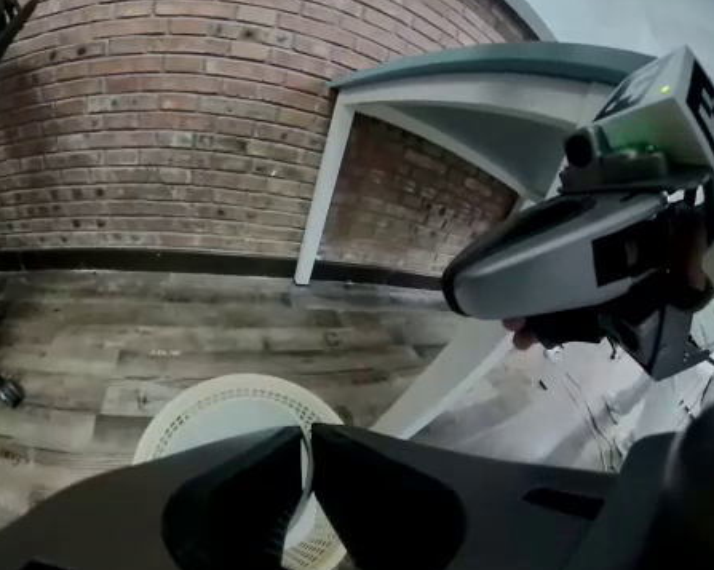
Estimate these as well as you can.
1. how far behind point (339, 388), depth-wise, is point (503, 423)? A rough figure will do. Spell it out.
Eleven centimetres
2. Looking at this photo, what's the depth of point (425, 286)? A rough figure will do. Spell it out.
One hundred thirty-seven centimetres
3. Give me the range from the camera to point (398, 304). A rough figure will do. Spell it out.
One hundred thirteen centimetres
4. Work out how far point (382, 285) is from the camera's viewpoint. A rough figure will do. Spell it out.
One hundred twenty-three centimetres
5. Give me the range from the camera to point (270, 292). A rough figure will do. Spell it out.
Eighty-six centimetres
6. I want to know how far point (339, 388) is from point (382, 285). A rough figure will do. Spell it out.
Sixty-eight centimetres
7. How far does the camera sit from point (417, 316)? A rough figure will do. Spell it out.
One hundred ten centimetres
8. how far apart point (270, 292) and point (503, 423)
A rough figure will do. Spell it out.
Ninety-eight centimetres
